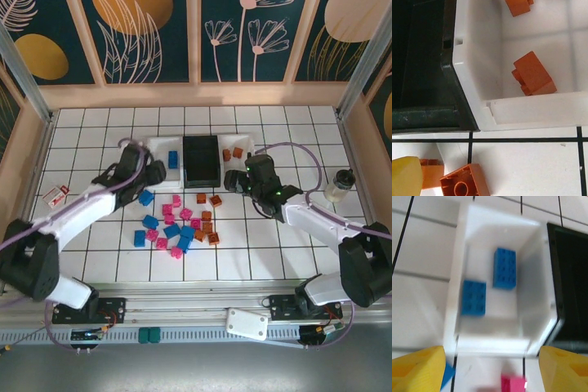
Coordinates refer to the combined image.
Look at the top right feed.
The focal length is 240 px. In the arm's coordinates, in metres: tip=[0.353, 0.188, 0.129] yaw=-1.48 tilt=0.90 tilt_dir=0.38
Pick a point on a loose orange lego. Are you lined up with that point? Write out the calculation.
Loose orange lego: pixel (464, 189)
Spot straight below the gripper: (553, 171)
Offset right in the image ≈ -0.071 m
Offset up in the image ≈ -0.013 m
Image right, in the arm's axes = (cos(yaw), sin(yaw)) = (cos(-1.48), sin(-1.48)) = (0.091, -0.996)
Image up, in the arm's axes = (-sin(yaw), cos(yaw)) = (0.996, 0.091)
Move = offset right × image right + offset up × image up = -0.071 × (0.091, -0.996) + (-0.013) × (0.996, 0.091) = (-0.019, 0.070) m
New position = tip + move = (0.353, 0.188) + (-0.019, 0.070) = (0.334, 0.258) m
Distance to move = √((-0.019)² + 0.070²) = 0.073 m
Lined up (within 0.02 m)? 0.073 ≥ 0.02, so no
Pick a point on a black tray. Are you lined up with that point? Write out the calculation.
Black tray: pixel (403, 41)
Spot straight below the gripper: (553, 171)
Offset right in the image ≈ -0.153 m
Offset up in the image ≈ 0.141 m
Image right, in the arm's axes = (cos(yaw), sin(yaw)) = (cos(-1.48), sin(-1.48)) = (0.091, -0.996)
Image up, in the arm's axes = (-sin(yaw), cos(yaw)) = (0.996, 0.091)
Move = offset right × image right + offset up × image up = -0.153 × (0.091, -0.996) + 0.141 × (0.996, 0.091) = (0.127, 0.165) m
New position = tip + move = (0.353, 0.188) + (0.127, 0.165) = (0.480, 0.353) m
Distance to move = √(0.127² + 0.165²) = 0.208 m
Lined up (within 0.02 m)? 0.208 ≥ 0.02, so no
